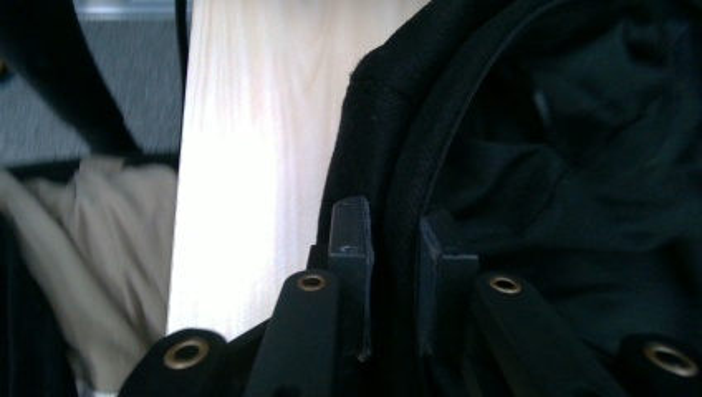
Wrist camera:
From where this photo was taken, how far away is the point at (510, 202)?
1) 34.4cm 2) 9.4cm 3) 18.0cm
3
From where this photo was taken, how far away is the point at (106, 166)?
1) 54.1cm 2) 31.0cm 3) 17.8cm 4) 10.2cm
2
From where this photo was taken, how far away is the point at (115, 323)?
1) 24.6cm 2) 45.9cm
1
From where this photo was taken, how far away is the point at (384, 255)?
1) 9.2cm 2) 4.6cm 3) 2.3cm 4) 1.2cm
1
